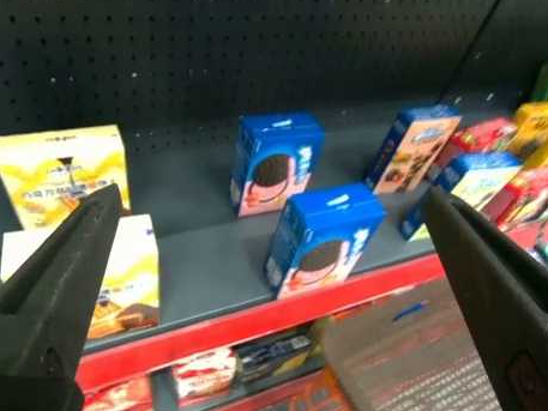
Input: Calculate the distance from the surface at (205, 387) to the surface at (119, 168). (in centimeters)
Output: 54.8 cm.
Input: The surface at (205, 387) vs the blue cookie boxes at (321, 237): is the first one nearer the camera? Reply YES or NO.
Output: NO.
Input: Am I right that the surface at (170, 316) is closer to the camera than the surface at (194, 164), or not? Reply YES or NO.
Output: YES.
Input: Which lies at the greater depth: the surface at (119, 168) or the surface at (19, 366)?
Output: The surface at (119, 168).
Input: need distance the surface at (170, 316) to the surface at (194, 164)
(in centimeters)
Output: 28.9 cm.
